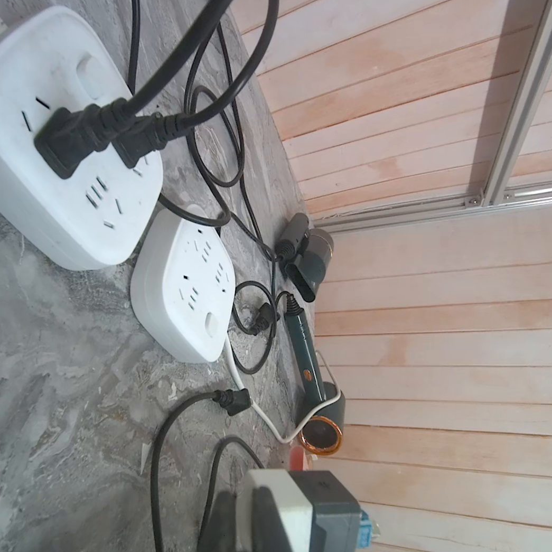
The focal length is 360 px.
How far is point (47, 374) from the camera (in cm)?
17.6
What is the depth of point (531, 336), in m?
0.679
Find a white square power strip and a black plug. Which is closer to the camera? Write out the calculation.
White square power strip: pixel (185, 278), depth ≈ 24.3 cm
Black plug: pixel (234, 399), depth ≈ 33.0 cm
Compare the depths: 24.3 < 33.0
Closer: white square power strip
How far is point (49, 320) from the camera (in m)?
0.180
